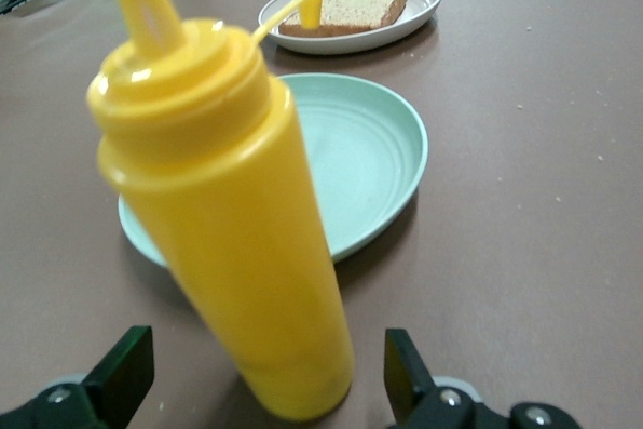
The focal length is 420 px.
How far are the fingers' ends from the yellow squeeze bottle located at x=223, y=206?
95mm.
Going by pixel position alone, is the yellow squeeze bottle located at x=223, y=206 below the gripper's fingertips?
No.
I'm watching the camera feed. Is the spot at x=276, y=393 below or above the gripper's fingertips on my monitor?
Below.
